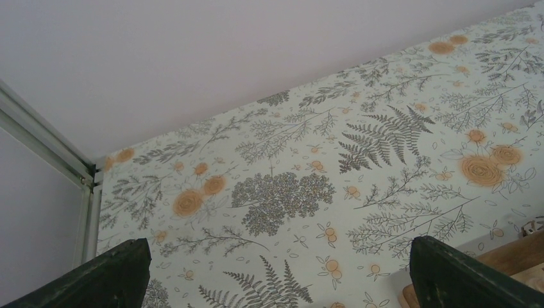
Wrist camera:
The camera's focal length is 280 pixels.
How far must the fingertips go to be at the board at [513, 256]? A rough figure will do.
The fingertips are 260 mm from the board at [513, 256].

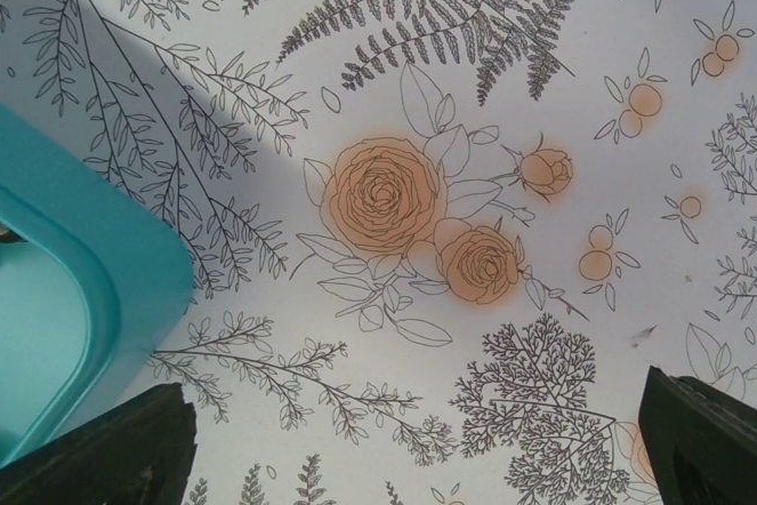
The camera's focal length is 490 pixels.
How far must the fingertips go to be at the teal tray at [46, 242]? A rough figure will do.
The fingertips are 84 mm from the teal tray at [46, 242].

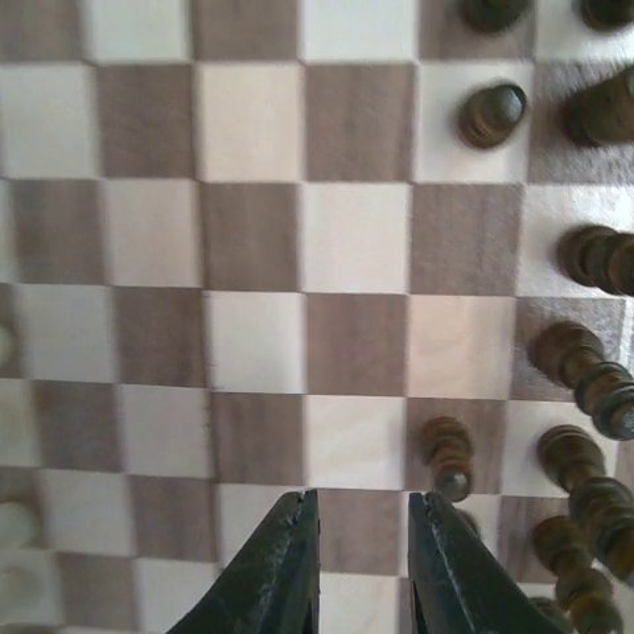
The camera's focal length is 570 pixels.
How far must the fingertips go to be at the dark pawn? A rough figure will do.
The fingertips are 64 mm from the dark pawn.

